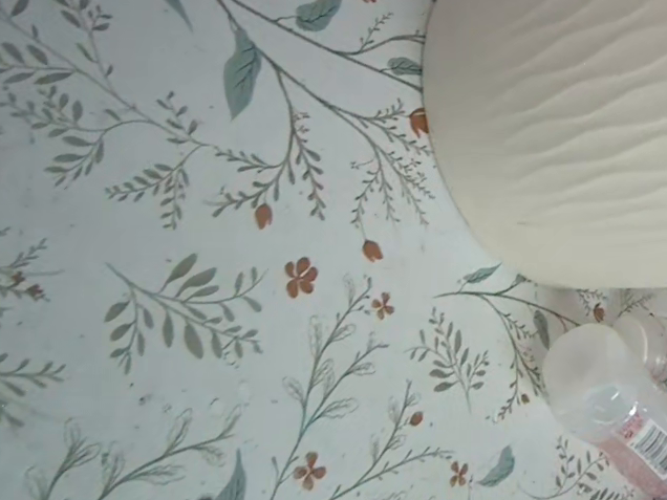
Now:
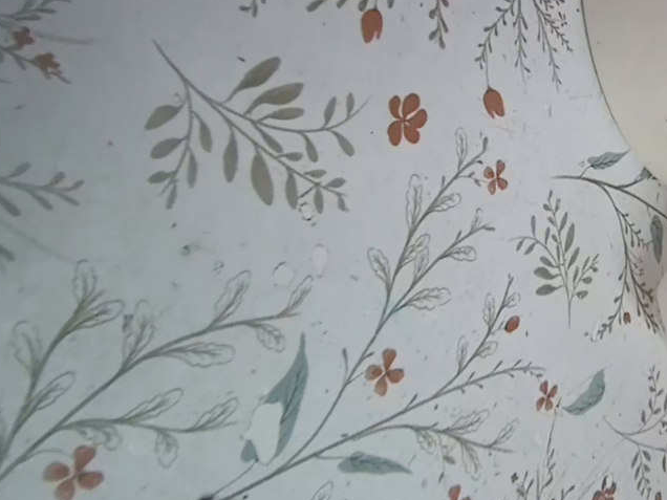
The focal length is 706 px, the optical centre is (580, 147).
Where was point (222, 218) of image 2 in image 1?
[166, 374]
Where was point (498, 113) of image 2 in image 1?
[377, 257]
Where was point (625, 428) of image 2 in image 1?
[541, 493]
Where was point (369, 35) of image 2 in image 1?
[262, 223]
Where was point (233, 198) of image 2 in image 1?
[173, 358]
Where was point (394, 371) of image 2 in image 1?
[318, 469]
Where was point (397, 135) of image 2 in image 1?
[295, 290]
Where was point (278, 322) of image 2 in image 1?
[217, 443]
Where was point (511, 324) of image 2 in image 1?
[415, 419]
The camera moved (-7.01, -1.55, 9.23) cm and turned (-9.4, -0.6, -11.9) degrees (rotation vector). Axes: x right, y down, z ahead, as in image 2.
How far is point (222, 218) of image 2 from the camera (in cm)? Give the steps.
Same point in image 1: (166, 374)
Lens distortion: small, but non-square pixels can throw off triangulation
Depth by eye ≈ 19.5 cm
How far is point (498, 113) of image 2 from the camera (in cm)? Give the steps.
Same point in image 1: (377, 257)
Lens distortion: small, but non-square pixels can throw off triangulation
Depth by eye ≈ 26.8 cm
